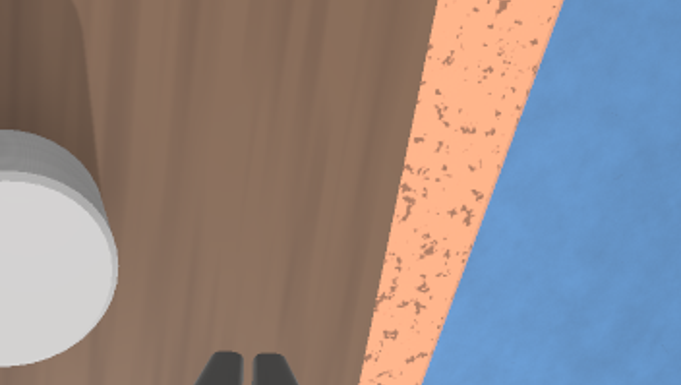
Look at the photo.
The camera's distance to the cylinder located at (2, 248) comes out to 16.6 centimeters.
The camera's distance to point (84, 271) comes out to 17.2 centimeters.
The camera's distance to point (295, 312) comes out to 21.4 centimeters.
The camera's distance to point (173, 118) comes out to 18.9 centimeters.
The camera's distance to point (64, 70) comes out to 17.9 centimeters.
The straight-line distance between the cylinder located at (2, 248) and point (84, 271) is 1.4 centimeters.
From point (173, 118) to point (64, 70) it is 2.1 centimeters.
